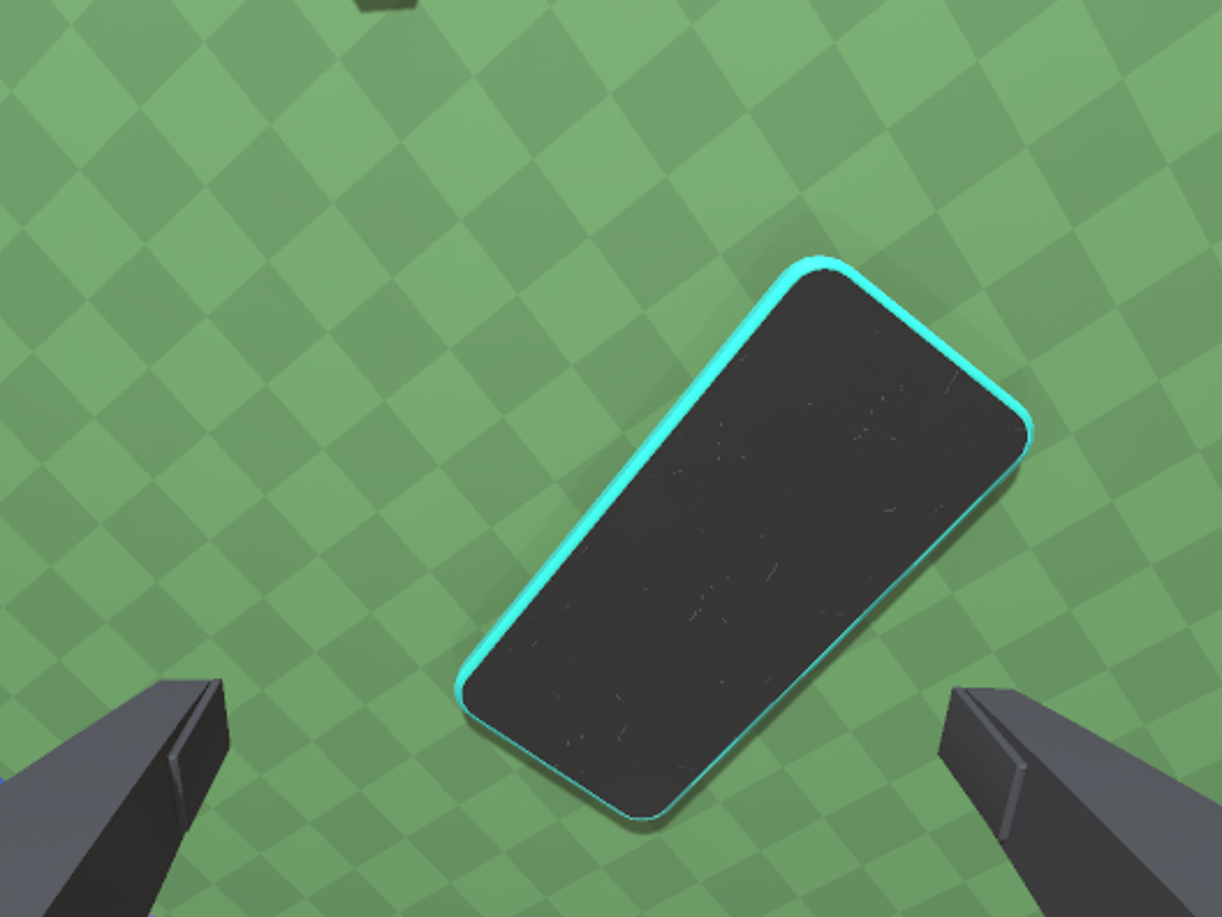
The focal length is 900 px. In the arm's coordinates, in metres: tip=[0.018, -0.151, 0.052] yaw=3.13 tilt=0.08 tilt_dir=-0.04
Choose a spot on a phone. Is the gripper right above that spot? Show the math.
Phone: pixel (744, 540)
Going straight down, the gripper lands at: (592, 475)
Gap right in the picture: about 0.035 m
Gap up in the picture: about -0.012 m
Picture right, in the arm's axes = (cos(yaw), sin(yaw)) = (cos(3.13), sin(3.13)) = (-1.000, 0.012)
Picture up, in the arm's axes = (-sin(yaw), cos(yaw)) = (-0.012, -1.000)
Move = gap right * picture right + gap up * picture up = 0.035 * (-1.000, 0.012) + (-0.012) * (-0.012, -1.000) = (-0.035, 0.012) m
Goal = tip + move = (0.018, -0.151) + (-0.035, 0.012) = (-0.017, -0.139) m
Distance to move = sqrt((-0.035)^2 + 0.012^2) = 0.037 m
Lined up (within 0.02 m)? 0.037 >= 0.02, so no
